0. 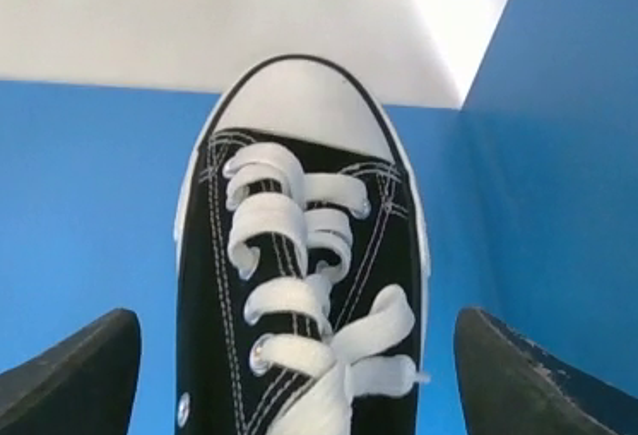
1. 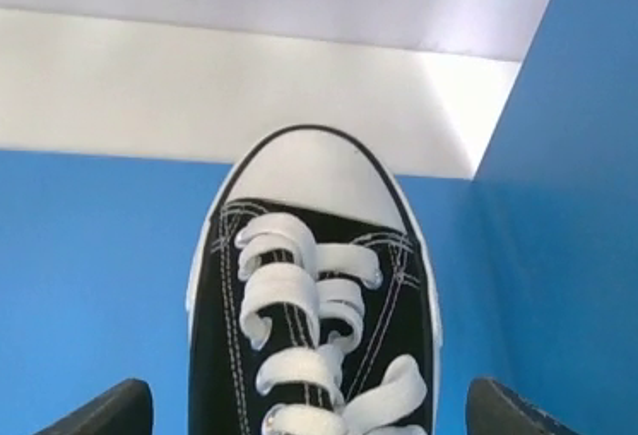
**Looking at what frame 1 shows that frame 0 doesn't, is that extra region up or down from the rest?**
up

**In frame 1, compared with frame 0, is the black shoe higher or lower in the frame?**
lower

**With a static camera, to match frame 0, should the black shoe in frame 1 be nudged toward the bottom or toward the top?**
toward the top

